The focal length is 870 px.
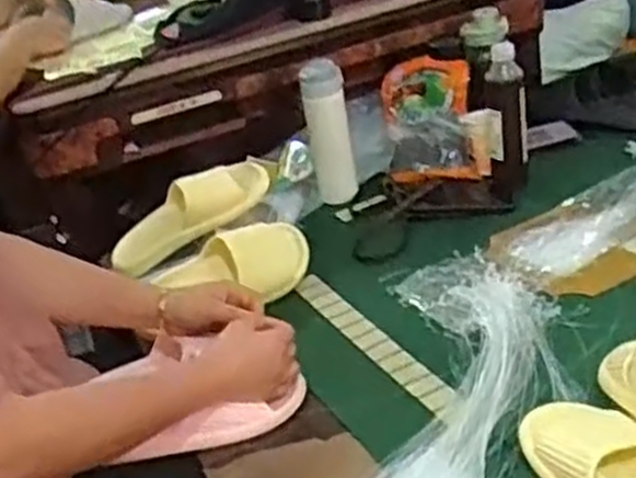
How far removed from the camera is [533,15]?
5.533 feet

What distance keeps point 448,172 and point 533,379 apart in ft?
1.926

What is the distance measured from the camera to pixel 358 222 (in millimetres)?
1427

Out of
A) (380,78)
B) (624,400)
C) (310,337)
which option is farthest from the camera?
(380,78)

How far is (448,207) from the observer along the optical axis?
1428 mm

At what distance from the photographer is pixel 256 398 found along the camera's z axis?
953mm

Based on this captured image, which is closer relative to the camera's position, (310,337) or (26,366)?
(26,366)

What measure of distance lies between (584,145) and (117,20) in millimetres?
928

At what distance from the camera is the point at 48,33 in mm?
1651

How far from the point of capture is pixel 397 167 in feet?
4.855

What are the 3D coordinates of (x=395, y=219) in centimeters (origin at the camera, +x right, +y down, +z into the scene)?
(12.5, -3.1, 139.7)

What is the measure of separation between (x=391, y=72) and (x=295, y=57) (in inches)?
6.75

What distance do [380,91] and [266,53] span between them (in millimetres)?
209

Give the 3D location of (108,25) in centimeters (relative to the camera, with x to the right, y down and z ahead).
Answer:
(-40.8, -41.5, 172.1)

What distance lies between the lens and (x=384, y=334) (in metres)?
1.092

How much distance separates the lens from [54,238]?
56.65 inches

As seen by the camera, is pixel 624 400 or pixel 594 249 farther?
pixel 594 249

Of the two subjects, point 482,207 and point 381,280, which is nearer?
point 381,280

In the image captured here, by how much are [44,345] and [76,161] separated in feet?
1.470

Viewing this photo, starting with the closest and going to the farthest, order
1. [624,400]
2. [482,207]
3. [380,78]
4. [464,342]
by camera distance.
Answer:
[624,400] → [464,342] → [482,207] → [380,78]

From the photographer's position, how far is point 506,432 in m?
0.873

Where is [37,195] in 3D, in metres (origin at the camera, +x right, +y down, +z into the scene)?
(-0.444, -0.069, 1.403)

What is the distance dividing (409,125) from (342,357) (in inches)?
21.57
